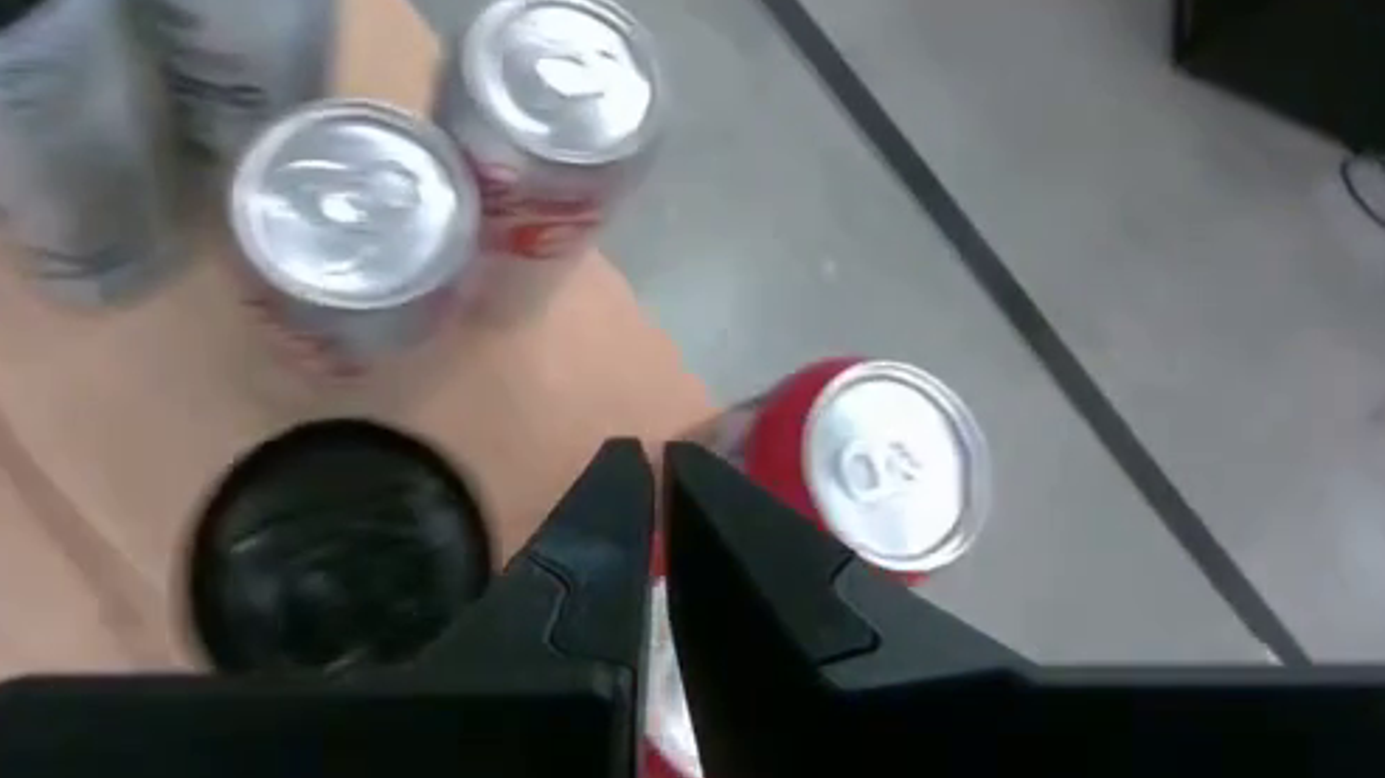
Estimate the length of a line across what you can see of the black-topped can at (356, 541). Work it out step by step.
Physical size ≈ 5.1 cm
Opposite edges: (188, 558), (487, 528)
Size in pixels = √((487 − 188)² + (558 − 528)²) = 301 px
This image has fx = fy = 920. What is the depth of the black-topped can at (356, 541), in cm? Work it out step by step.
Distance = focal length × physical size / size in pixels = 920 × 5.1 / 301 = 15.6 cm
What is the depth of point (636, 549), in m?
0.076
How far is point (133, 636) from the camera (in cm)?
40.8
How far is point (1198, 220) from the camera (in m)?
1.862
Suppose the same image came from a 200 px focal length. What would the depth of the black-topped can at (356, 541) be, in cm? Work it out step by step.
Distance = focal length × physical size / size in pixels = 200 × 5.1 / 301 = 3.4 cm
